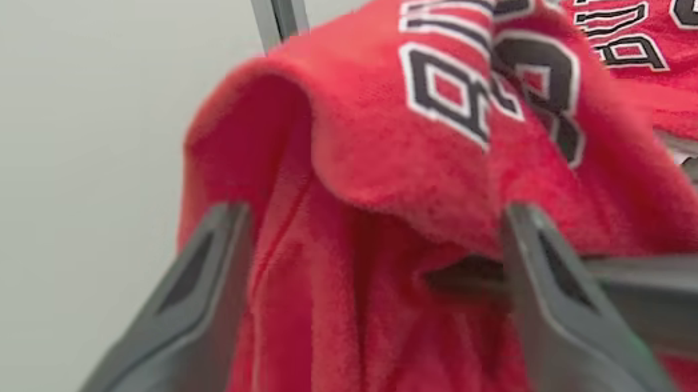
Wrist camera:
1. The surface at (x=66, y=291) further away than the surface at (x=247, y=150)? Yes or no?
Yes.
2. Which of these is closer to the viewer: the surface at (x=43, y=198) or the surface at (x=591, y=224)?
Between the surface at (x=43, y=198) and the surface at (x=591, y=224), the lens is nearest to the surface at (x=591, y=224).
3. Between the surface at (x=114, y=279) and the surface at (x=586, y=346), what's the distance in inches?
distance from the surface at (x=114, y=279) to the surface at (x=586, y=346) is roughly 24.8 in
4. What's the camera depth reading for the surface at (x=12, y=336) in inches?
Looking through the camera, the surface at (x=12, y=336) is about 23.1 in away.
